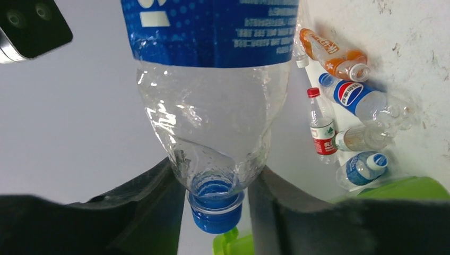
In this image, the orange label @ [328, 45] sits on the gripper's right.
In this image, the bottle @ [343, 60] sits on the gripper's right.
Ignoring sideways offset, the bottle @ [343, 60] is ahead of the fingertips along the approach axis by 27.7 cm.
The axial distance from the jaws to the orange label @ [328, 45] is 33.4 cm.
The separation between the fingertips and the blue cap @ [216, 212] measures 4.5 cm.
